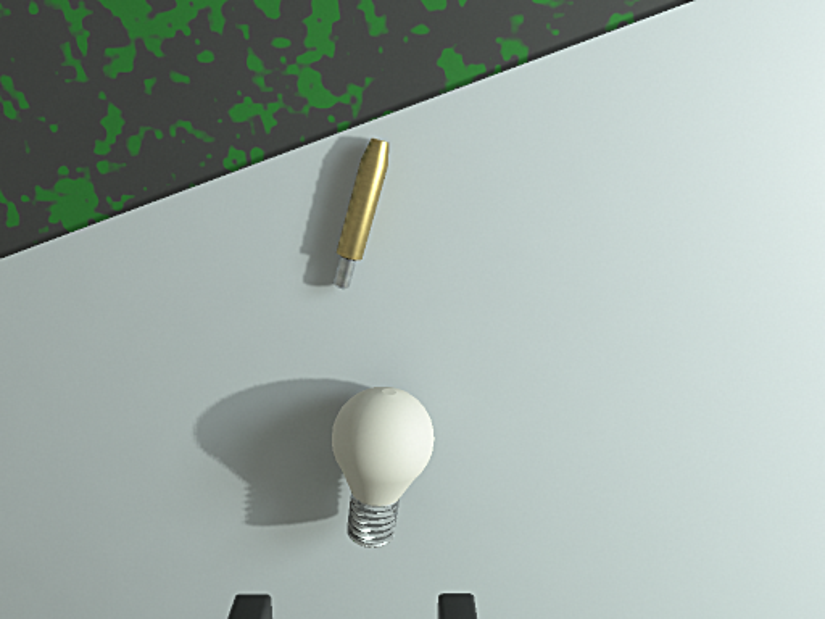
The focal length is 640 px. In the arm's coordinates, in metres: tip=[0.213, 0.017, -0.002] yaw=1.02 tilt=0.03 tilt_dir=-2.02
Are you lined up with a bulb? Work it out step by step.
Bulb: pixel (379, 458)
Where the gripper would land: (374, 472)
Error right in the picture ≈ 0.002 m
Error up in the picture ≈ 0.005 m
Picture right, in the arm's axes = (cos(yaw), sin(yaw)) = (cos(1.02), sin(1.02)) = (0.523, 0.852)
Picture up, in the arm's axes = (-sin(yaw), cos(yaw)) = (-0.852, 0.523)
Move = error right · picture right + error up · picture up = 0.002 · (0.523, 0.852) + 0.005 · (-0.852, 0.523) = (-0.003, 0.004) m
New position = tip + move = (0.213, 0.017) + (-0.003, 0.004) = (0.210, 0.021) m
Length of the move = √((-0.003)² + 0.004²) = 0.005 m
Lined up (within 0.02 m)? 0.005 < 0.02, so yes
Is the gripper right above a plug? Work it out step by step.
Plug: pixel (361, 210)
Where the gripper would land: (374, 472)
Error right in the picture ≈ -0.006 m
Error up in the picture ≈ 0.076 m
Picture right, in the arm's axes = (cos(yaw), sin(yaw)) = (cos(1.02), sin(1.02)) = (0.523, 0.852)
Picture up, in the arm's axes = (-sin(yaw), cos(yaw)) = (-0.852, 0.523)
Move = error right · picture right + error up · picture up = -0.006 · (0.523, 0.852) + 0.076 · (-0.852, 0.523) = (-0.068, 0.035) m
New position = tip + move = (0.213, 0.017) + (-0.068, 0.035) = (0.145, 0.052) m
Length of the move = √((-0.068)² + 0.035²) = 0.076 m
Lined up (within 0.02 m)? 0.076 ≥ 0.02, so no
